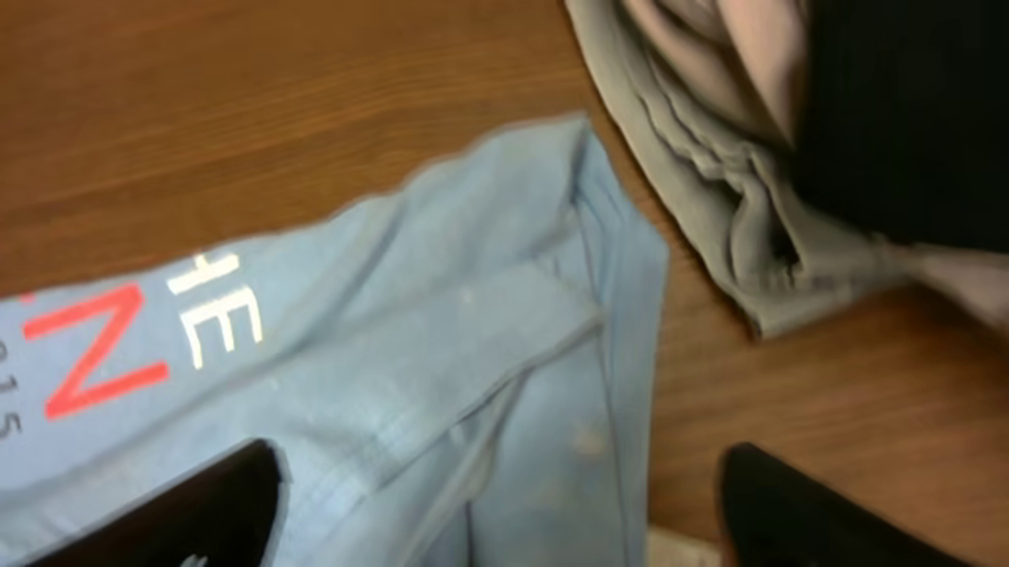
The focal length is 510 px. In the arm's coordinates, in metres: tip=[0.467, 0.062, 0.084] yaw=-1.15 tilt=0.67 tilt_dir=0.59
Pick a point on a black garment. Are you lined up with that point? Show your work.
Black garment: pixel (902, 148)
Where the gripper would land if lowered vertically: (531, 437)
Offset right in the image ≈ 0.080 m
Offset up in the image ≈ 0.061 m
Image right, in the arm's axes = (cos(yaw), sin(yaw)) = (cos(-1.15), sin(-1.15)) = (0.408, -0.913)
Image up, in the arm's axes = (-sin(yaw), cos(yaw)) = (0.913, 0.408)
Move = offset right × image right + offset up × image up = 0.080 × (0.408, -0.913) + 0.061 × (0.913, 0.408) = (0.088, -0.048) m
New position = tip + move = (0.467, 0.062) + (0.088, -0.048) = (0.555, 0.014) m
Distance to move = √(0.088² + (-0.048)²) = 0.100 m
Lined up (within 0.02 m)? 0.100 ≥ 0.02, so no
